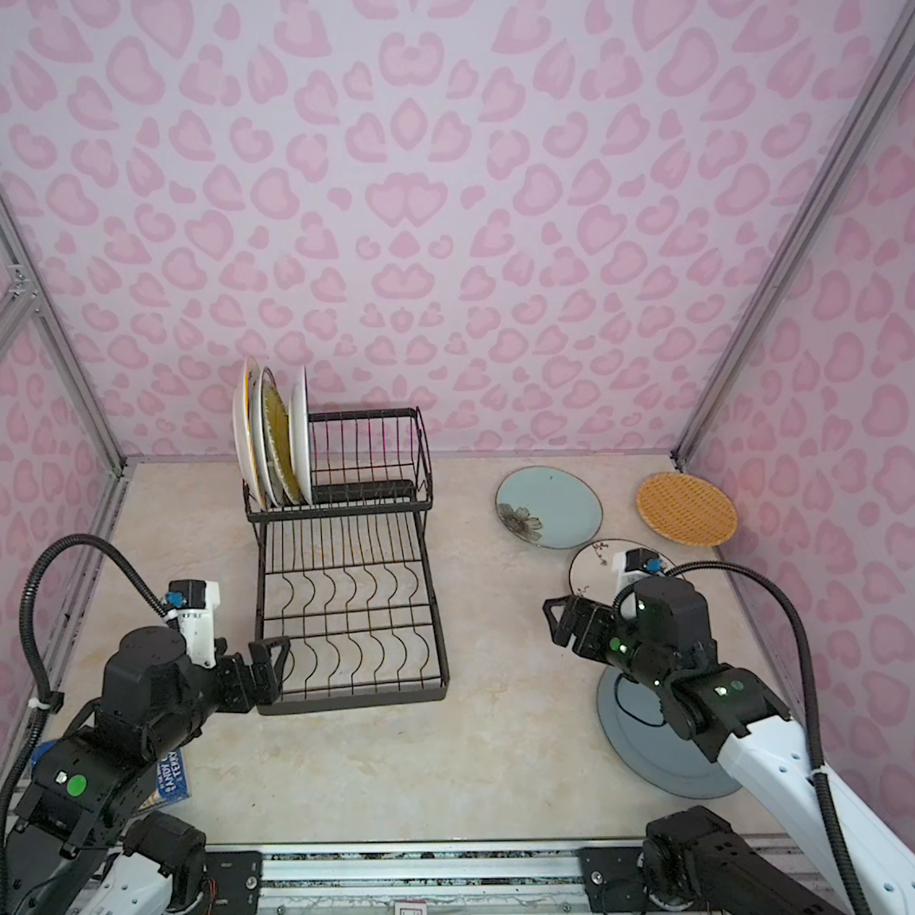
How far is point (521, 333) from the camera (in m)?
1.059
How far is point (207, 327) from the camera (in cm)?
103.7
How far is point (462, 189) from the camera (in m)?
0.879
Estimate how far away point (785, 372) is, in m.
0.976
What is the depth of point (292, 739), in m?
0.870
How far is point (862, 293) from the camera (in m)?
0.825
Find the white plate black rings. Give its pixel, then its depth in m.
(299, 421), 0.783 m
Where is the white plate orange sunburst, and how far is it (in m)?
(261, 456), 0.760 m
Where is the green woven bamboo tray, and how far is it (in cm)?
(277, 424), 77.7 cm
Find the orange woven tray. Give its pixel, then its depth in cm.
(689, 510), 112.7 cm
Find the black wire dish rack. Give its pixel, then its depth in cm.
(345, 586), 102.3 cm
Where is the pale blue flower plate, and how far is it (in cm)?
(548, 504), 113.6 cm
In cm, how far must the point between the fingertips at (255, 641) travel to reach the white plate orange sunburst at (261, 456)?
23.1
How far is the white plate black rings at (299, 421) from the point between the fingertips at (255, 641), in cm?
28.6
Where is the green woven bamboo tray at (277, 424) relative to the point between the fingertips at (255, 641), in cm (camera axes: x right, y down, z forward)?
1.7, -27.1, 6.0
